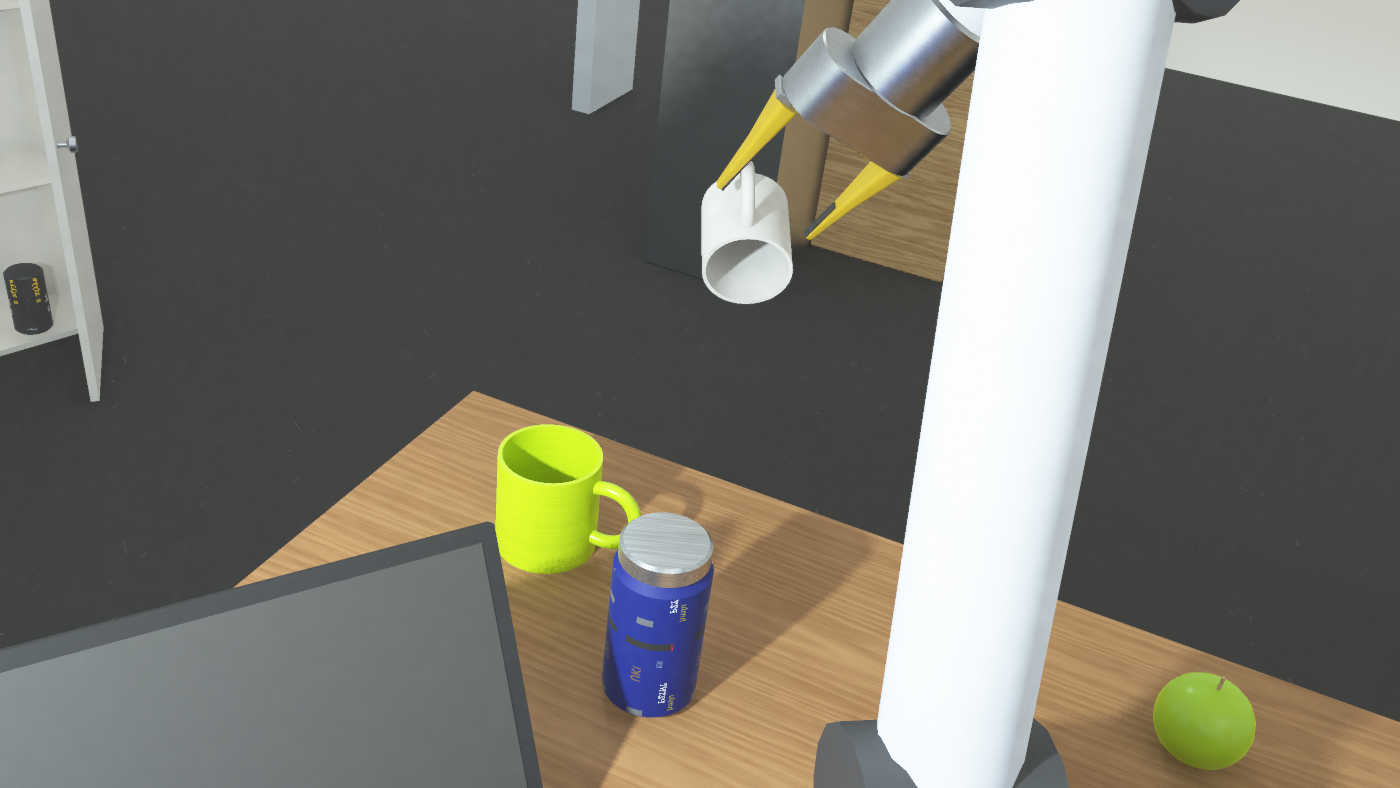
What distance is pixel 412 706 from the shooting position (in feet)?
2.129

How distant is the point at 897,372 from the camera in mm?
2612

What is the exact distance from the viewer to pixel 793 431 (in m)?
2.380

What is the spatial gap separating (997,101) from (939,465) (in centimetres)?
15.0

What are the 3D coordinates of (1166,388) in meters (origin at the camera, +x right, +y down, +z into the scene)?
(1.005, -0.012, 2.684)

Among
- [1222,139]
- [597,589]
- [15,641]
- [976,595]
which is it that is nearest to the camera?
[976,595]

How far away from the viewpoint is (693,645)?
766 mm

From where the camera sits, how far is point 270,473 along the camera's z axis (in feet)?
6.873

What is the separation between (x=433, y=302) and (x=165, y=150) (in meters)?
1.009

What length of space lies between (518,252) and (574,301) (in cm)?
25.4

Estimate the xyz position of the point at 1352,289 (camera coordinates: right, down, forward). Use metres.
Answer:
(1.693, -0.271, 3.233)

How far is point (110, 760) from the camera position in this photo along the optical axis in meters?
0.578

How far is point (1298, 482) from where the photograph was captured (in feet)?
7.972

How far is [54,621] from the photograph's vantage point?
1762mm

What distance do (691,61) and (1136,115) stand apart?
2251 millimetres

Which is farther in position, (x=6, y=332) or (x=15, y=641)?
(x=6, y=332)

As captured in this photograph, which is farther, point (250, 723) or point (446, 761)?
point (446, 761)
